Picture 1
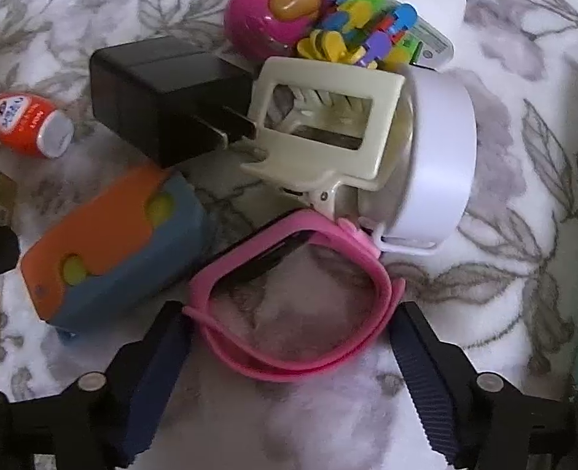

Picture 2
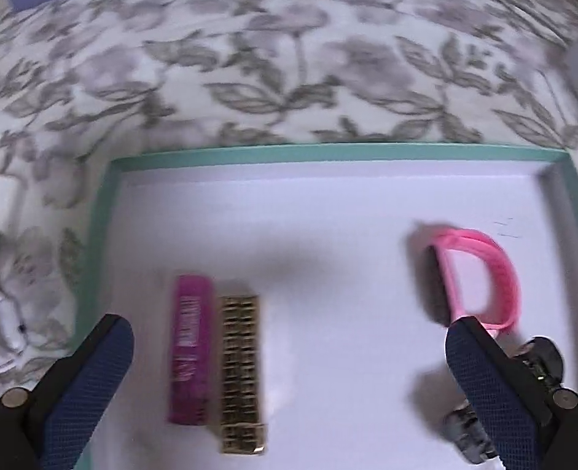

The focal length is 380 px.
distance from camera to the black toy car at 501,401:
2.9 in
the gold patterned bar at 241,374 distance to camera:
6.7 in
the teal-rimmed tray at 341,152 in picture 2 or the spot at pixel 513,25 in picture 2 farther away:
the spot at pixel 513,25 in picture 2
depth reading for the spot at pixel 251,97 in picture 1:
4.7 in
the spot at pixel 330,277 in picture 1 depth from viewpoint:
5.0 in
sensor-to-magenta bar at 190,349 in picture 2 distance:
7.1 in
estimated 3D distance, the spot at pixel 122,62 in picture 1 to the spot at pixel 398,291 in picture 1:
4.5 in
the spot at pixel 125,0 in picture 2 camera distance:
12.3 in
